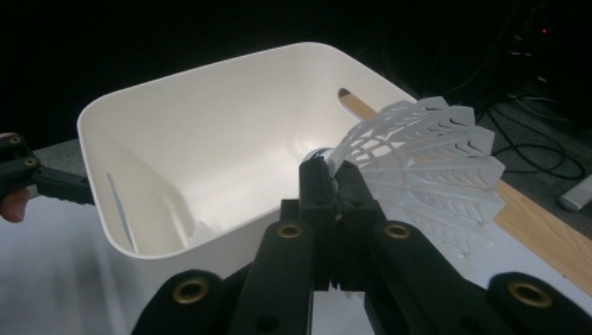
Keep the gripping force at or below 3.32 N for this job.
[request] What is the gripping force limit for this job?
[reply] 3.32 N
[request] Does the bin seen at [210, 140] appear deeper in the image than the spot at [288, 18]? Reply YES or NO.
[reply] NO
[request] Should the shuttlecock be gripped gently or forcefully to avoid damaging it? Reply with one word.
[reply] Gently
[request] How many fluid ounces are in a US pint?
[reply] There are 16 US fluid ounces in a US pint.
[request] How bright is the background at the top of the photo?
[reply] Very dark, almost black
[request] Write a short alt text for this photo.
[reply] A black gripper holds a white shuttlecock beside an open white bin.
